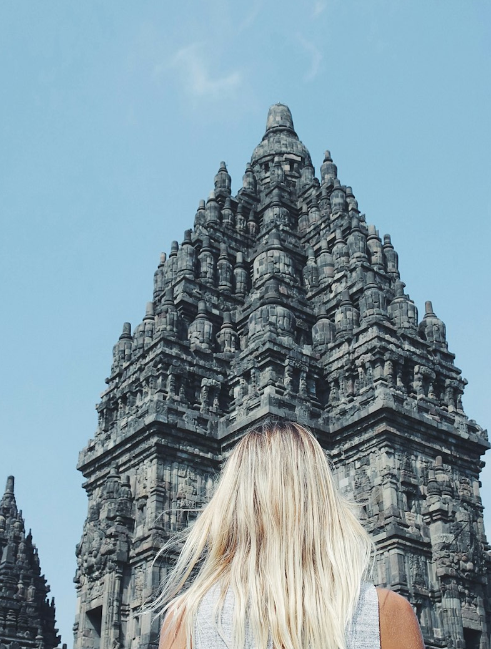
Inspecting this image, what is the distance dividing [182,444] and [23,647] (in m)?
9.02

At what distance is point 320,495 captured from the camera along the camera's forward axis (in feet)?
8.18

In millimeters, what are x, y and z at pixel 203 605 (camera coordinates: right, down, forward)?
(-115, 774, 2392)

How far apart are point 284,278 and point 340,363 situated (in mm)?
4718

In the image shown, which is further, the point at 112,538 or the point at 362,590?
the point at 112,538

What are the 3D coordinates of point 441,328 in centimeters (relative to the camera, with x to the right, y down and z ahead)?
(665, 14, 2962)

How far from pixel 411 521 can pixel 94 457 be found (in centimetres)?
1007

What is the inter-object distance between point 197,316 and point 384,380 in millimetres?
7266

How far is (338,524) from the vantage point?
2.44 m

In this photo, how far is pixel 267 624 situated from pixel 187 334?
90.0 ft

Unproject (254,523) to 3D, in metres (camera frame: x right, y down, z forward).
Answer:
(0.03, 0.57, 2.48)

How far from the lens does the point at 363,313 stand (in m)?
28.4

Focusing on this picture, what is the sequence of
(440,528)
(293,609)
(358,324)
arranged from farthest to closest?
1. (358,324)
2. (440,528)
3. (293,609)

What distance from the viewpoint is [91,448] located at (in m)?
28.2

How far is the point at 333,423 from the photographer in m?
26.4

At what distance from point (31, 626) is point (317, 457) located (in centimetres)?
2948

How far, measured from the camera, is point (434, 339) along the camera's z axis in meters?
29.2

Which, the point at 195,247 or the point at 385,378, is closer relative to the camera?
the point at 385,378

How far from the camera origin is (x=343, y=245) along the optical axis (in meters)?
31.6

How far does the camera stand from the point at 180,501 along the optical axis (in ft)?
79.0

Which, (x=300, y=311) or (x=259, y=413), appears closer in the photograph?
(x=259, y=413)

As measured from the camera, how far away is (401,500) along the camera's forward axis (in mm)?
23969

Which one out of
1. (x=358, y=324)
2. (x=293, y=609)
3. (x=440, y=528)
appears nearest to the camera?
(x=293, y=609)
